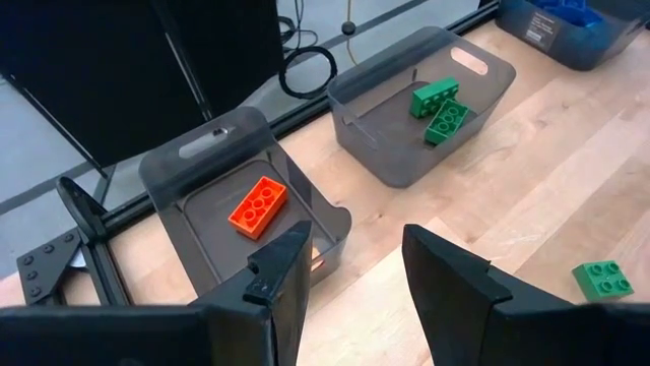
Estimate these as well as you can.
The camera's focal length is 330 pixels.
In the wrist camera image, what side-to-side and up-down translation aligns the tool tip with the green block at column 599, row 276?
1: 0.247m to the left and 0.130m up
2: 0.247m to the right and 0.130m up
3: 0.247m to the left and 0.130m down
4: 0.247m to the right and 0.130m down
4
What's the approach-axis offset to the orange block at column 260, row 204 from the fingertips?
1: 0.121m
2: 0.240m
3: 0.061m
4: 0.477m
2
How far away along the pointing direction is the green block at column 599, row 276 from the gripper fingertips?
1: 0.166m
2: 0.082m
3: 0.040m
1
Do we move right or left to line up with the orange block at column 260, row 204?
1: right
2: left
2
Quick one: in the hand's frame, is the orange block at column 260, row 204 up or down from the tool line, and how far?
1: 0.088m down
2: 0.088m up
1
